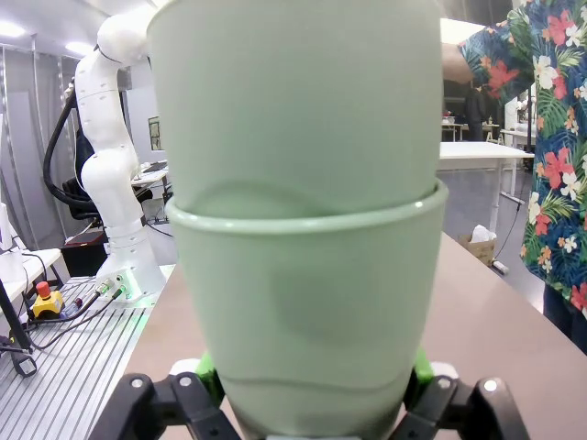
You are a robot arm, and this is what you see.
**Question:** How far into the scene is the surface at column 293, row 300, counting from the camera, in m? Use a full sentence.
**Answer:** The camera sees the surface at column 293, row 300 at a depth of 0.068 m.

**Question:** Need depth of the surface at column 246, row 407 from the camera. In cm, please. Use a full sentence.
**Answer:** From the lens, the surface at column 246, row 407 is about 9.0 cm away.

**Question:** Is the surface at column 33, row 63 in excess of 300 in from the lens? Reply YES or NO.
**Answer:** NO.

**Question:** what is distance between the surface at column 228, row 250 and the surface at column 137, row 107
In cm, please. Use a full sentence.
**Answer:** In the real scene, the surface at column 228, row 250 and the surface at column 137, row 107 are separated by 635.3 cm, point to point.

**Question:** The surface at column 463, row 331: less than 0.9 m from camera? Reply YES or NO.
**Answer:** YES.

